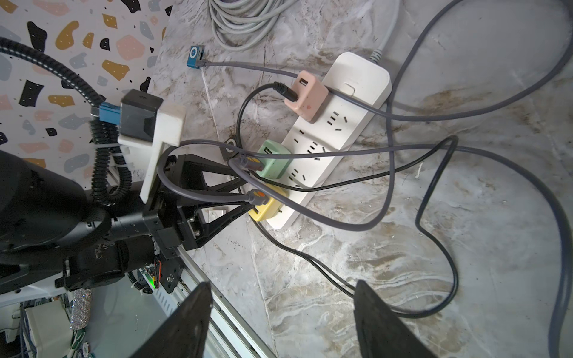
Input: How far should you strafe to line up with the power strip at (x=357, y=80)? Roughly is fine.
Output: Right: 9 cm.
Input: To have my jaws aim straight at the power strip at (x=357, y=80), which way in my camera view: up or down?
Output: Up.
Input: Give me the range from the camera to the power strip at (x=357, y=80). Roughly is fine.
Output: Roughly 24 cm.
